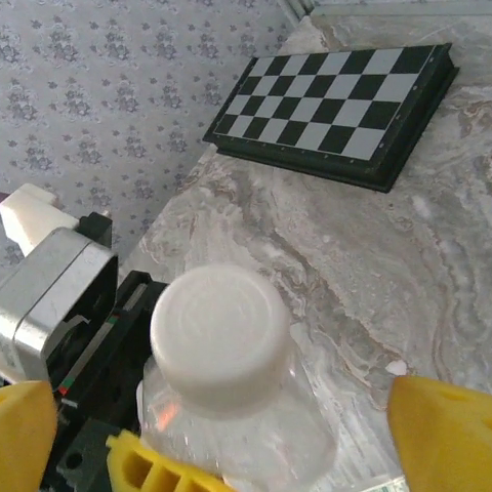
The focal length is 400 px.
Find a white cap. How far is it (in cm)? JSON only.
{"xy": [219, 325], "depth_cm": 9.0}
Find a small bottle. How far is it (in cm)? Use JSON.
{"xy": [231, 405], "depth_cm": 9.3}
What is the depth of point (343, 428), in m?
0.393
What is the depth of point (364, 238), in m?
0.468
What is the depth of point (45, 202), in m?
0.151
